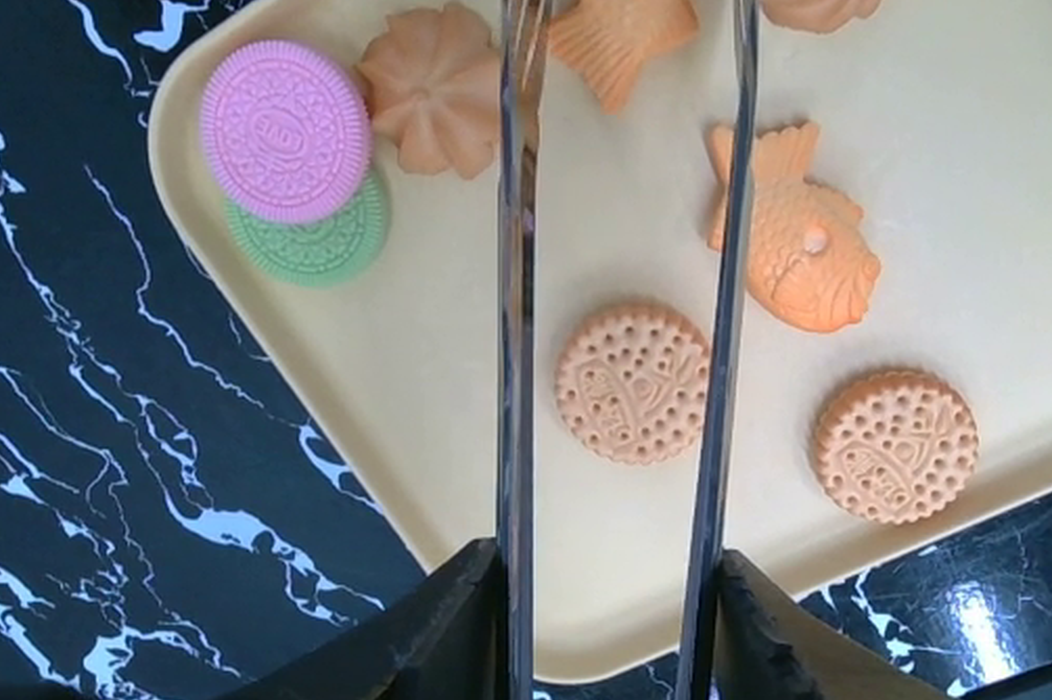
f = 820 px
### If a loop walks image rows from top to bottom, which of the orange fish-shaped cookie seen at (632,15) or the pink disc does it hit last?
A) the pink disc B) the orange fish-shaped cookie
A) the pink disc

### In standard pixel coordinates, does the orange fish-shaped cookie have a larger x-coordinate than the pink disc?
A) yes B) no
A) yes

### Which half of the frame is the worse place to drop a tool that must not touch the pink disc, right or left?
A) right B) left
B) left

